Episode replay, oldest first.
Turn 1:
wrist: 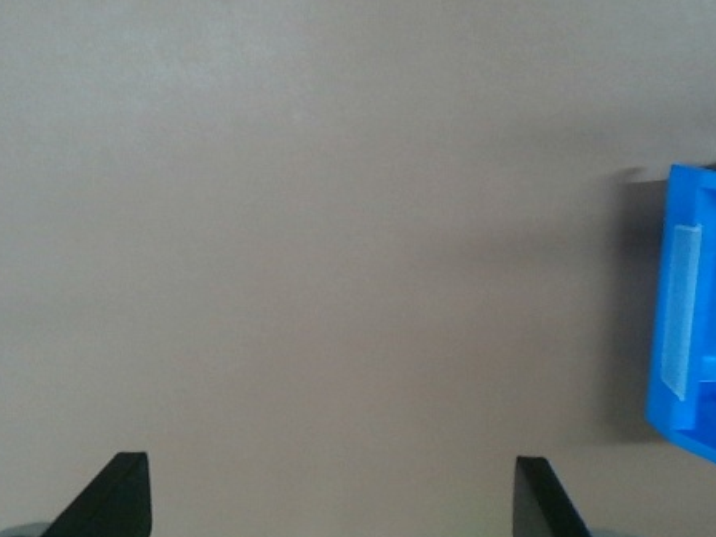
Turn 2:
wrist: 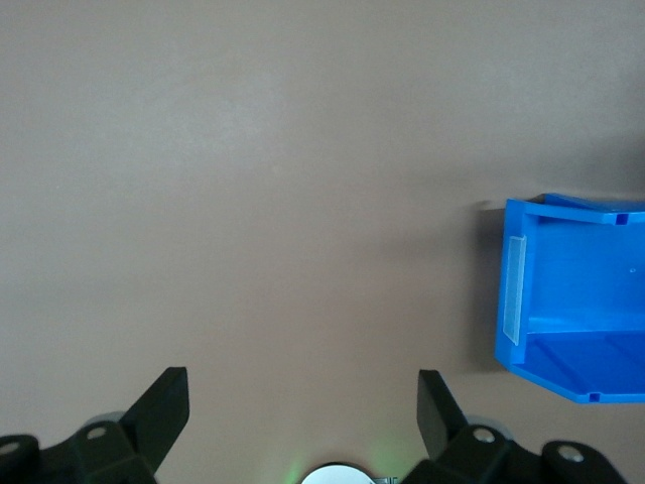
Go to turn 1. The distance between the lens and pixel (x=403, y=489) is 655 mm.
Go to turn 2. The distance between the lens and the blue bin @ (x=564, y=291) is 599 mm.
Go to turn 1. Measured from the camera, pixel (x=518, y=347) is 604 mm away.
